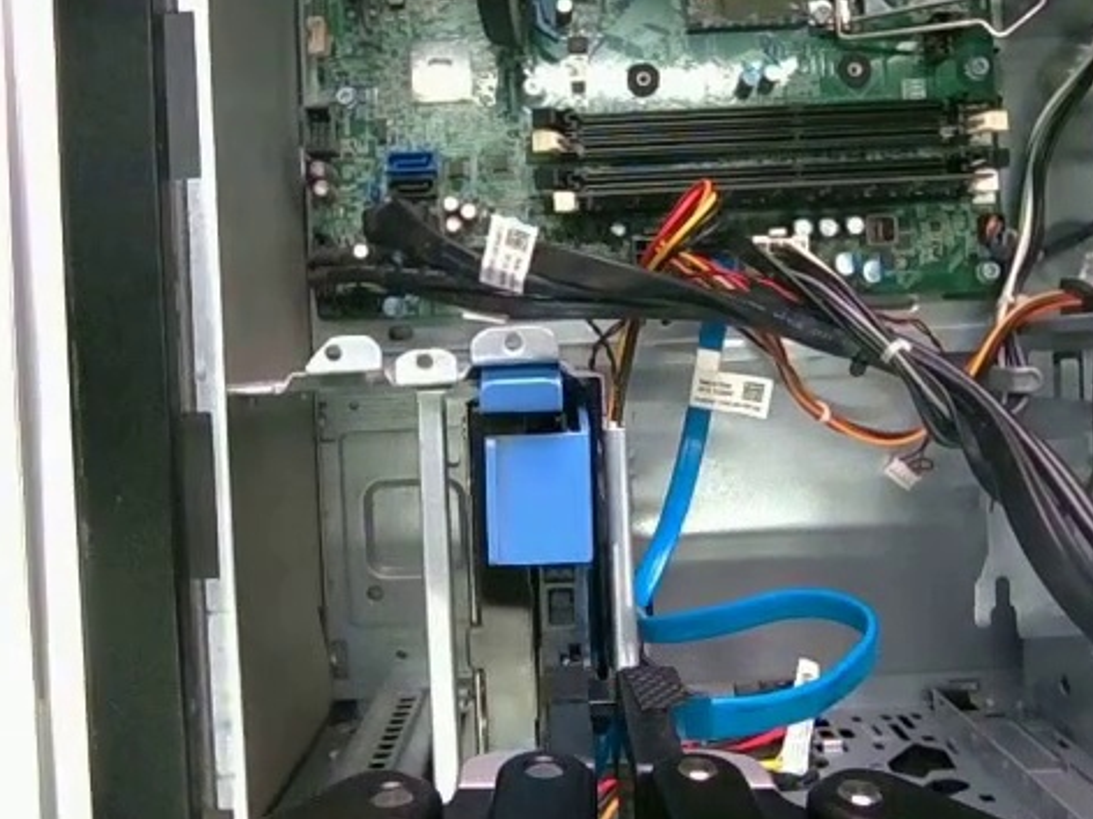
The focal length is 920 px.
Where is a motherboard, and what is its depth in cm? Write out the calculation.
Location: (575, 12)
Endpoints: (304, 47), (994, 47)
Size in pixels = 994 − 304 = 690 px
Physical size ≈ 24.2 cm
Depth = focal length × physical size ÷ size in pixels = 920 × 24.2 ÷ 690 = 32.3 cm
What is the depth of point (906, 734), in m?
0.310
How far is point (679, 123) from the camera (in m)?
0.316
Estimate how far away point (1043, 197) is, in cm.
32.1
